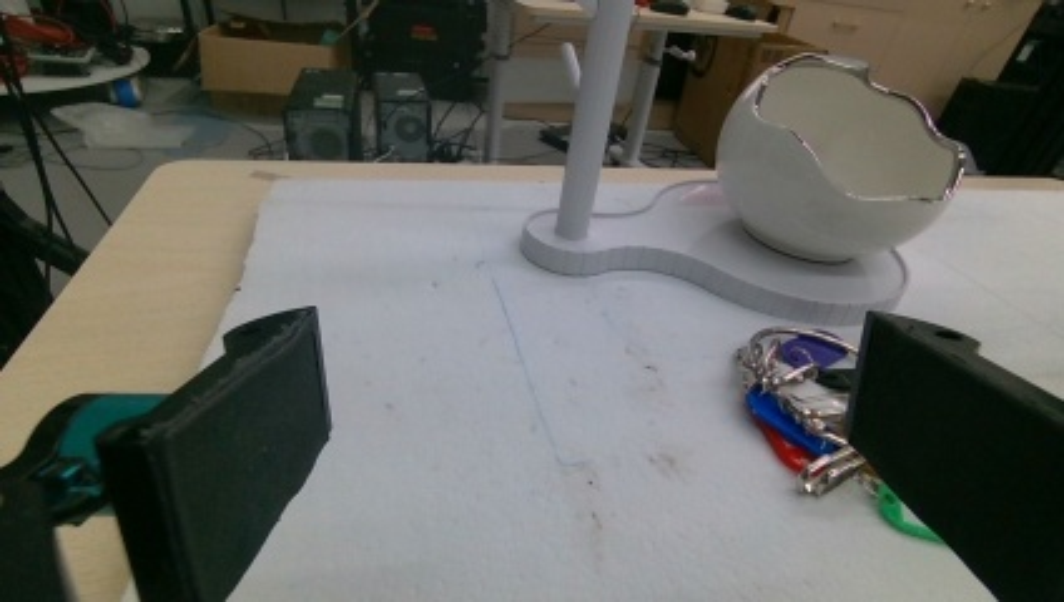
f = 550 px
width (the white egg-shaped bowl) (millimeters):
126
